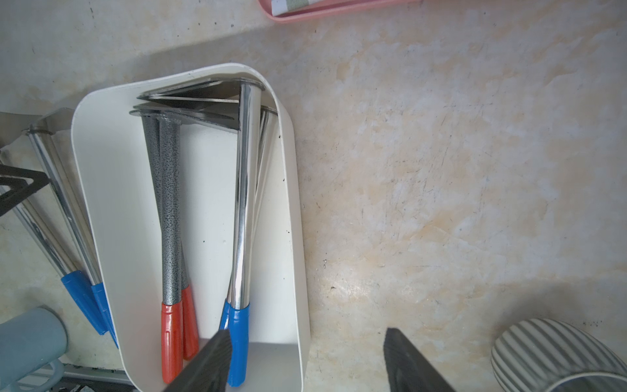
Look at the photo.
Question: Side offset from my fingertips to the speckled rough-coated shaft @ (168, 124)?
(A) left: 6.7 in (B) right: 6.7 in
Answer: (A) left: 6.7 in

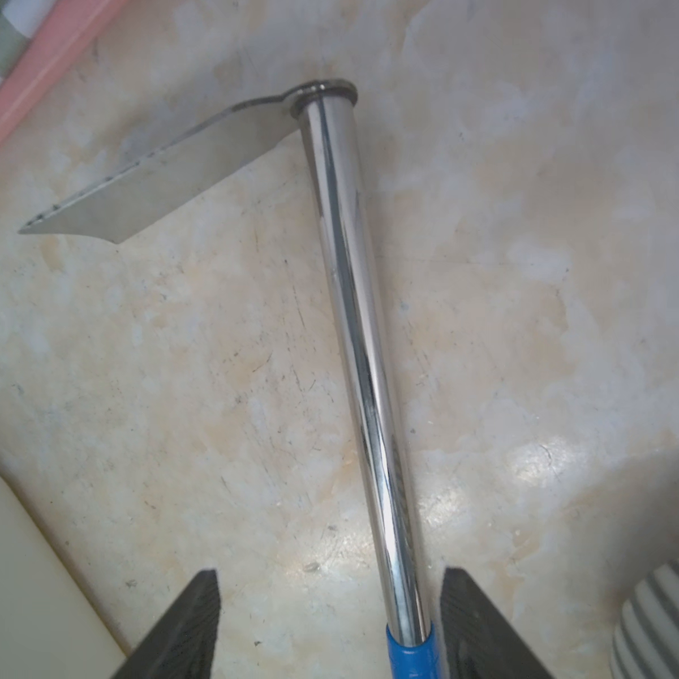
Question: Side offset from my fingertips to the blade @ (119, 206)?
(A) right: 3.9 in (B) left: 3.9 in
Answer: (B) left: 3.9 in

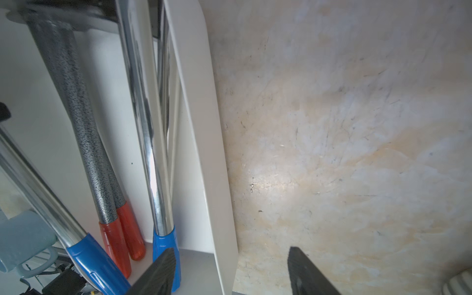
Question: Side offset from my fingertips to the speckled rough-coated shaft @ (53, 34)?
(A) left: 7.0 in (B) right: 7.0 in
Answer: (A) left: 7.0 in

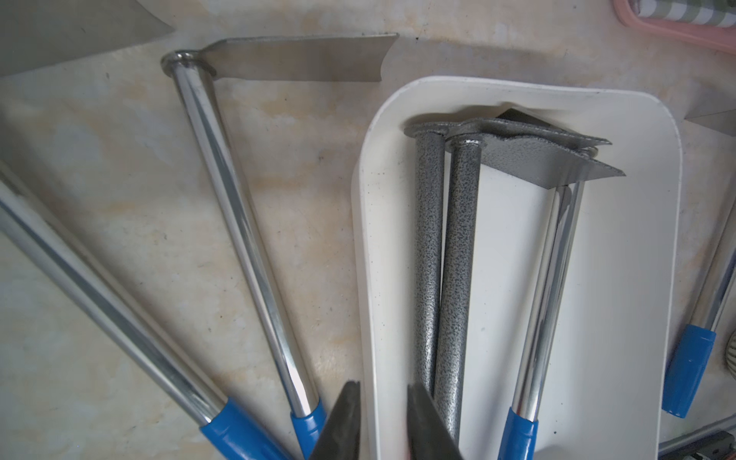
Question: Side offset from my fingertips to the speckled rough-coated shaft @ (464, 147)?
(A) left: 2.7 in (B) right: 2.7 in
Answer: (B) right: 2.7 in

